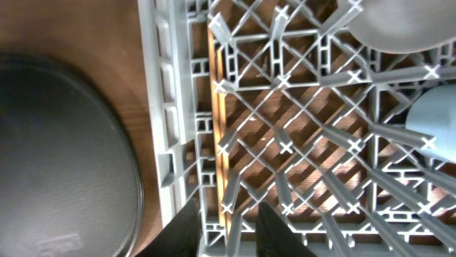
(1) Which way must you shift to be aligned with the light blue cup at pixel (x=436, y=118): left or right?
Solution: right
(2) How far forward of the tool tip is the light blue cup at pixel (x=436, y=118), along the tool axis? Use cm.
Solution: 12 cm
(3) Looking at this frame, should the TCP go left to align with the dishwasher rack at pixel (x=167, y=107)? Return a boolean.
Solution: true
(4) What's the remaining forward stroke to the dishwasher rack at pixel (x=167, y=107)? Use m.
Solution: 0.13 m
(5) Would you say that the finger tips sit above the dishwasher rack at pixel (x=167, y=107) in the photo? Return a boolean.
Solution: false
